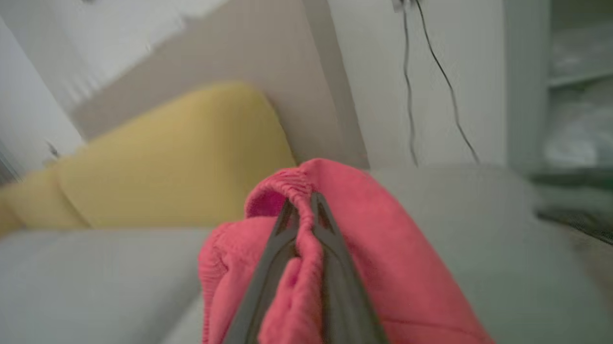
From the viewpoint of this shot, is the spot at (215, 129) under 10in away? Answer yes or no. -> no
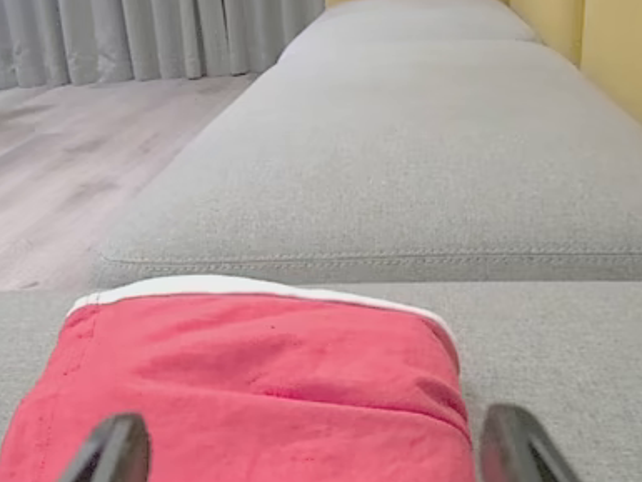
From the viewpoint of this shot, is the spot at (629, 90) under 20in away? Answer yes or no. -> no
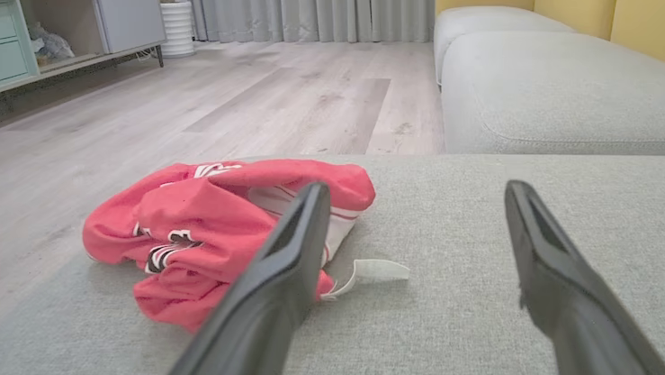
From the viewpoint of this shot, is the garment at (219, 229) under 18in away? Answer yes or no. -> yes
